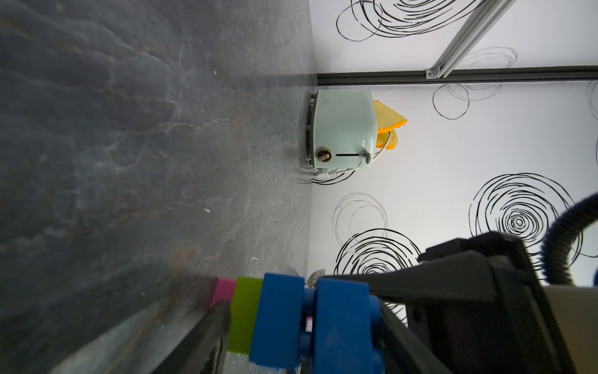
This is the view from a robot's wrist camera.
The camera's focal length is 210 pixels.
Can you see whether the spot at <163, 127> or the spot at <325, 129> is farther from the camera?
The spot at <325, 129>
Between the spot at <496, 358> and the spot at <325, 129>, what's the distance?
About 44.7 cm
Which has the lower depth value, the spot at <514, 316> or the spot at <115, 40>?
The spot at <115, 40>
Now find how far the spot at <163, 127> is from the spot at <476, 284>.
About 15.1 cm
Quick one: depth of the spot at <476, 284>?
About 9.6 cm
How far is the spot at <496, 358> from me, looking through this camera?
About 9.2 cm
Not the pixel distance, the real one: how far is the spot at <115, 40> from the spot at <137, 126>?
About 2.4 cm
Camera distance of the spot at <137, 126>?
About 7.2 cm
